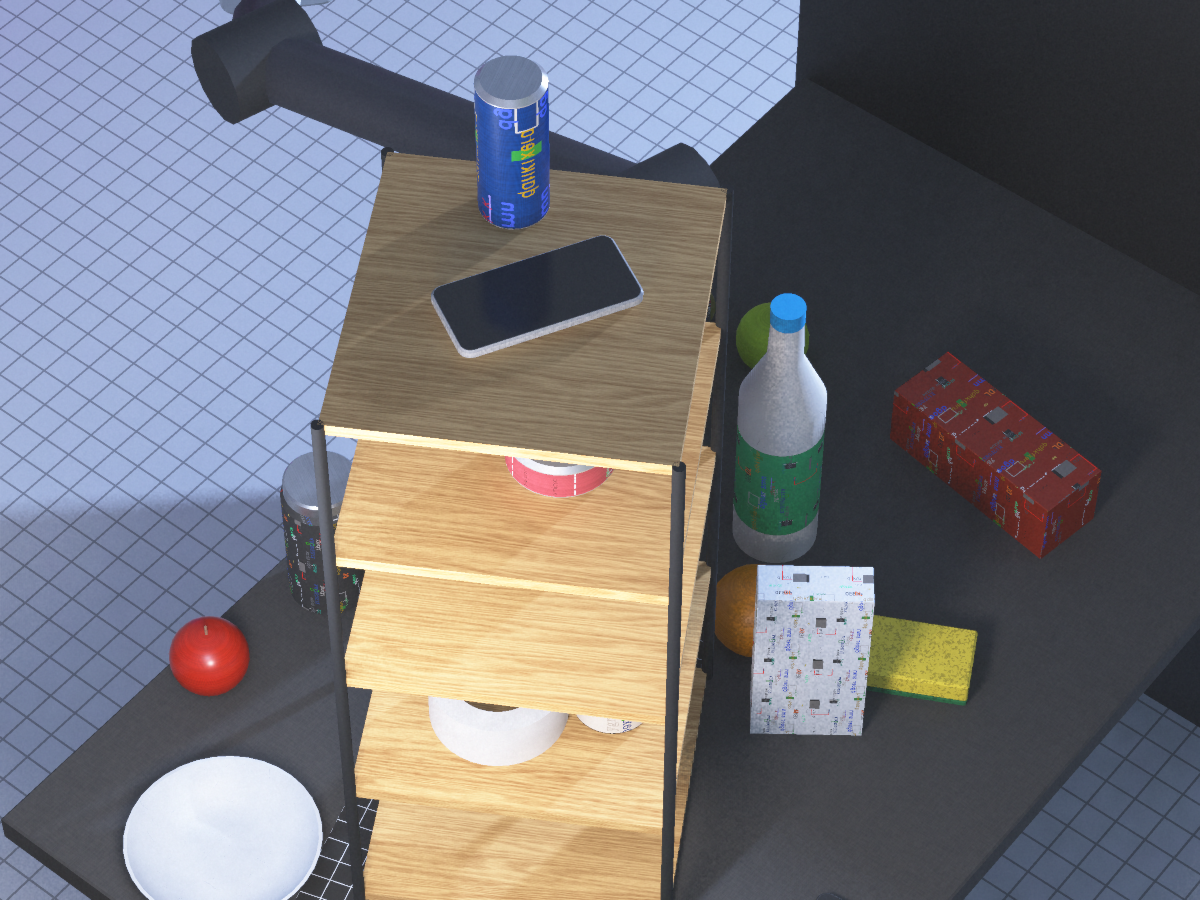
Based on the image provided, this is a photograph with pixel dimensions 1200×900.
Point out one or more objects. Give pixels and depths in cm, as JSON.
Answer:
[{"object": "sponge", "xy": [921, 660], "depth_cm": 319.1}, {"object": "bottle", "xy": [779, 443], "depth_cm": 316.4}]

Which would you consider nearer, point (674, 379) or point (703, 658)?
point (674, 379)

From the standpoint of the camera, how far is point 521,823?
10.182 feet

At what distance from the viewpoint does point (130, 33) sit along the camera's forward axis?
181.51 inches

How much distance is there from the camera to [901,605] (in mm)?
3263

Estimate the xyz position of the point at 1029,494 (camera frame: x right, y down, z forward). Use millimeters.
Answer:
(378, 39, 3254)

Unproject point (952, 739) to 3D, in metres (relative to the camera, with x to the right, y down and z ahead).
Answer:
(0.303, 0.249, 3.172)

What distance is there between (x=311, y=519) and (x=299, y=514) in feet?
0.038

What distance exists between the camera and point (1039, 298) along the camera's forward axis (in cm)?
349.4

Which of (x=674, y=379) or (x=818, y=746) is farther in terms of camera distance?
(x=818, y=746)

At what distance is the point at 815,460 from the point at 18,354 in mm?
1377

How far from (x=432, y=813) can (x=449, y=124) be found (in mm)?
579

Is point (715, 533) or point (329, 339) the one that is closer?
point (715, 533)

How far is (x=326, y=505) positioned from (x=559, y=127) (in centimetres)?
190.7

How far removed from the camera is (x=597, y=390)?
2614 millimetres

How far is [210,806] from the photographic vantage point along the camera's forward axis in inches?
122.74

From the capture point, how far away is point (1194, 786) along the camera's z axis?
389.4cm

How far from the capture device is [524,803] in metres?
2.935
